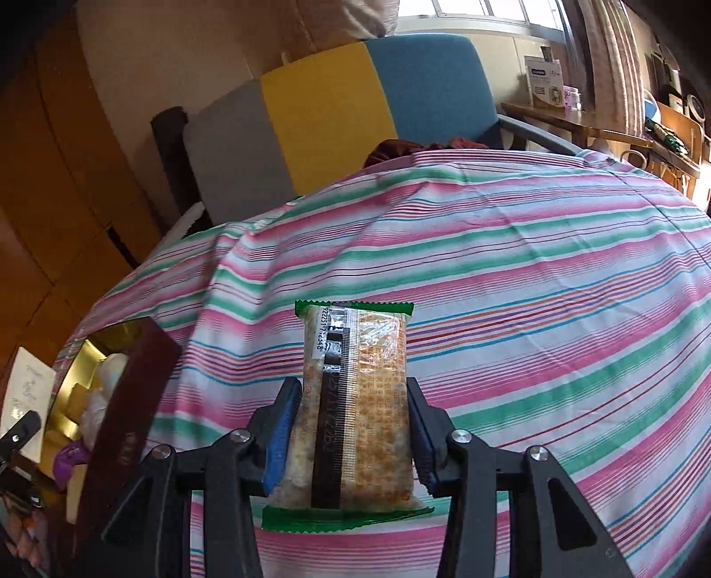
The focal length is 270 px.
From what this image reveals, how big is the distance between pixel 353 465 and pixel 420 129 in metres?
0.91

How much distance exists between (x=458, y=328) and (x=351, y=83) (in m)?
0.86

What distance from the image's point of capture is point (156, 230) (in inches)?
45.26

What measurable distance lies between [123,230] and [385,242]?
4.295 ft

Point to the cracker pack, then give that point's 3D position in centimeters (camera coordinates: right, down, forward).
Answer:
[356,400], at (0.3, 3.5, 10.2)

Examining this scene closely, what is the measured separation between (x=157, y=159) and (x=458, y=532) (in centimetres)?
157.8

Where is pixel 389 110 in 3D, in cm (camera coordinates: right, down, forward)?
(12.5, -62.6, 68.0)

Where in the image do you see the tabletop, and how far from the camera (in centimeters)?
[533, 289], 18.7 centimeters

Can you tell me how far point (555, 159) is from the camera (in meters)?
0.34

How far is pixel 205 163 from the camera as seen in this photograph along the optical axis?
812 millimetres

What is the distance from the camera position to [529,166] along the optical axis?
33.3cm

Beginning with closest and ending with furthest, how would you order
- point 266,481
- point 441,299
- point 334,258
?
point 266,481
point 441,299
point 334,258

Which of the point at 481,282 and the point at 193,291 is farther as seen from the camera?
the point at 193,291

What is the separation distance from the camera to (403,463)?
0.09m

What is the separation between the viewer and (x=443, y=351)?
176 mm

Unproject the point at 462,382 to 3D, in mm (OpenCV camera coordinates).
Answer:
(71, 45, 157)

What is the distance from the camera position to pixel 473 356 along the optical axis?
0.17 metres

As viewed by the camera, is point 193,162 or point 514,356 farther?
point 193,162

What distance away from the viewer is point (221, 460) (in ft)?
0.20
